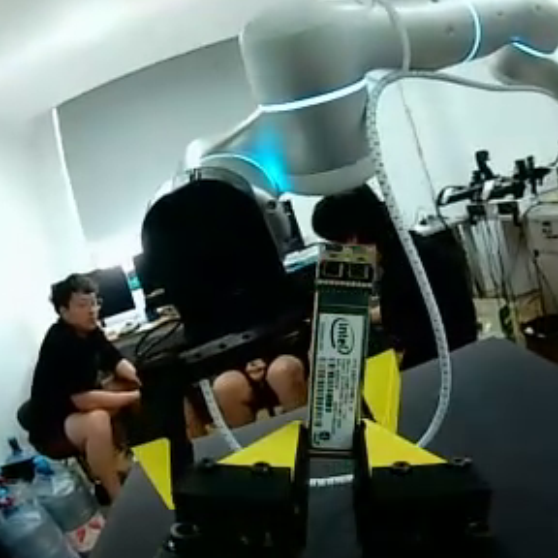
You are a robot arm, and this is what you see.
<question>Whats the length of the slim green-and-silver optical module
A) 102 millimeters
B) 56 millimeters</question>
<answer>B) 56 millimeters</answer>
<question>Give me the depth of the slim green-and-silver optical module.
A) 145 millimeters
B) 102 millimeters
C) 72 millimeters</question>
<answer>B) 102 millimeters</answer>
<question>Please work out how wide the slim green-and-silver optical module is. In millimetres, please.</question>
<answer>13 millimeters.</answer>
